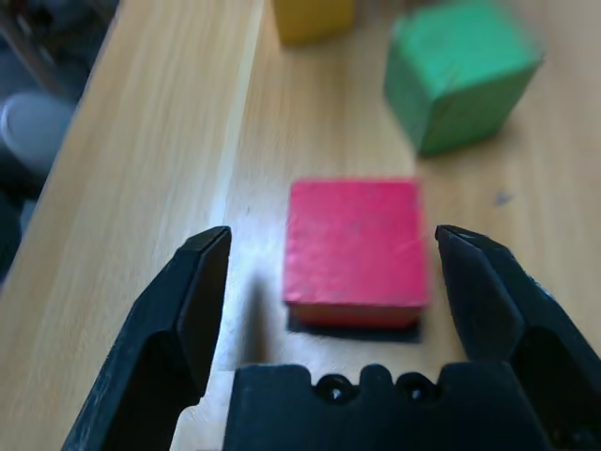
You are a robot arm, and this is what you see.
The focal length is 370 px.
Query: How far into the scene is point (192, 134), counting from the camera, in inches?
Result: about 7.2 in
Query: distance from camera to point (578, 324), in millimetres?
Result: about 131 mm
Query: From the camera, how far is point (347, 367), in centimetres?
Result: about 13.2 cm
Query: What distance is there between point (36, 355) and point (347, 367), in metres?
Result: about 0.121 m
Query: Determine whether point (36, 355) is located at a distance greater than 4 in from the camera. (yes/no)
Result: yes
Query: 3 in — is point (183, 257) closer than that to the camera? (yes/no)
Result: no
